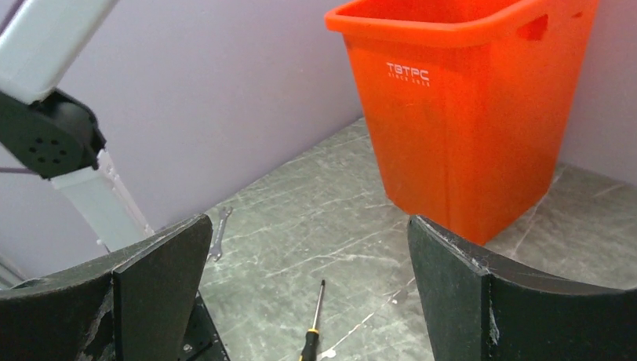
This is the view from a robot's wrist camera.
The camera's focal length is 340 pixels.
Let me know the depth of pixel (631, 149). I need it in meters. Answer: 0.562 meters from the camera.
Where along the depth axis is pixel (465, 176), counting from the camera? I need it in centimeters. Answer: The depth is 46.9 centimeters.
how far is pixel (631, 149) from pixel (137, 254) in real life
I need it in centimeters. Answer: It's about 74.8 centimeters.
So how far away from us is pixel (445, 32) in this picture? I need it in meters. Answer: The depth is 0.336 meters.
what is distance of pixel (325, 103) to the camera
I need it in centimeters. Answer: Close to 97.1 centimeters.
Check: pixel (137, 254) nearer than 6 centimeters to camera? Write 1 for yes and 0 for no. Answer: 0
